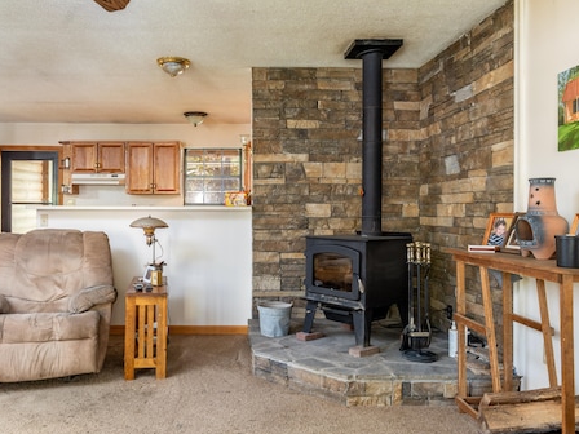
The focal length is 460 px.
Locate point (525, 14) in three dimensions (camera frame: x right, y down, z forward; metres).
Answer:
(1.33, -1.15, 2.75)

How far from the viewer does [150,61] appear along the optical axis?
3.80 metres

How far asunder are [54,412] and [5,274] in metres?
1.30

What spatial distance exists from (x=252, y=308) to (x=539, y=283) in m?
2.33

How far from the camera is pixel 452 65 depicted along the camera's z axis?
3554 mm

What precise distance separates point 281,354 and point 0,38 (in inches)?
119

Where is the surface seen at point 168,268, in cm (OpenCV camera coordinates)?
(-115, 48, 426)

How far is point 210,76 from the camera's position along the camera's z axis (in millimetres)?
4323

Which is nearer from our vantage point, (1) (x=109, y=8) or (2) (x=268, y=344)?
(1) (x=109, y=8)

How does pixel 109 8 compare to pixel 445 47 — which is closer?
pixel 109 8

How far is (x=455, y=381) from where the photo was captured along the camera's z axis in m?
2.85

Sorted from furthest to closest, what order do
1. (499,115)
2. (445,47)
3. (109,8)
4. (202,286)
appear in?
(202,286) > (445,47) > (499,115) > (109,8)

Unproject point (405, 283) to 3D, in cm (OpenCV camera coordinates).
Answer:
(82, 48, 342)

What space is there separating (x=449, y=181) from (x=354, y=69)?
4.23ft

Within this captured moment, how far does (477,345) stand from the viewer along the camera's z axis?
127 inches

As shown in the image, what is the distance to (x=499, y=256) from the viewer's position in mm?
2330

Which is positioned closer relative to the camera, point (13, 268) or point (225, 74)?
point (13, 268)

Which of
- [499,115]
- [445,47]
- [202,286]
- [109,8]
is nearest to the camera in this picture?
[109,8]

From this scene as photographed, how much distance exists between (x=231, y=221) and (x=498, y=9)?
2610mm

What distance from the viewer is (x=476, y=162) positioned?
323 centimetres

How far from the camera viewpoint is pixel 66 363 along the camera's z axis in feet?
9.22

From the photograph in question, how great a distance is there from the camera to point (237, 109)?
5.78 meters

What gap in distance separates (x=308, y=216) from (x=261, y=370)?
1441 mm
